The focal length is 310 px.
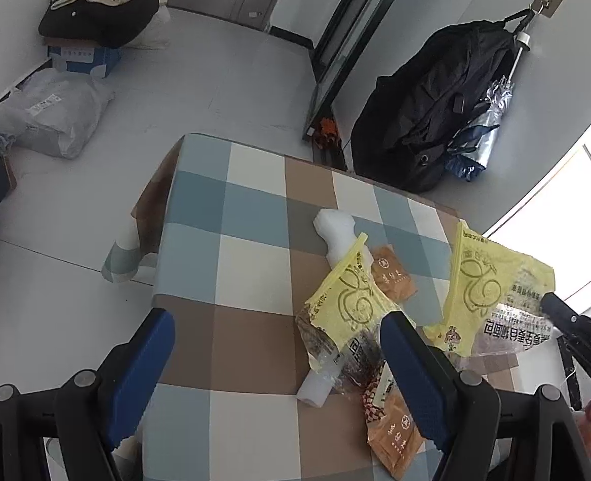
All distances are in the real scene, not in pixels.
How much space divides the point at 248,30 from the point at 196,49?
77.3 cm

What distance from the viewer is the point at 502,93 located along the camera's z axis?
442 mm

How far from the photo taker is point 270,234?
281mm

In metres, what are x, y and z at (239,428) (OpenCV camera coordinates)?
(-0.035, 0.123, 0.175)

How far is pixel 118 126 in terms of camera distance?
0.845 meters

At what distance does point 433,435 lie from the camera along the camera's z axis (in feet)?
0.213

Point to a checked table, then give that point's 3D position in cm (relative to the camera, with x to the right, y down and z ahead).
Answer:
(255, 193), at (-3.9, -4.6, 30.2)

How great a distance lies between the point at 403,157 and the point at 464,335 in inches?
17.44

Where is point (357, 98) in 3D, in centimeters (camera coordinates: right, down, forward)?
(24.6, -54.6, 110.8)

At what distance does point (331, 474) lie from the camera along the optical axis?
0.179m

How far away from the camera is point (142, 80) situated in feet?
3.430

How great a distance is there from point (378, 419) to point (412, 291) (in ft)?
0.509

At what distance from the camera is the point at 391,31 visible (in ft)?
3.068

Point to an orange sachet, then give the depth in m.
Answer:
(392,280), 0.312 m

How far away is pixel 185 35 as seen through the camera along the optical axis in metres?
1.475

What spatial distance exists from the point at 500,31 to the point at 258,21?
7.032ft

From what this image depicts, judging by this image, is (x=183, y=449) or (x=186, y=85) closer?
(x=183, y=449)

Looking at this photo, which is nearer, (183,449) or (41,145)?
(183,449)

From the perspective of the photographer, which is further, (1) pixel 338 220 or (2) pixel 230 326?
(1) pixel 338 220
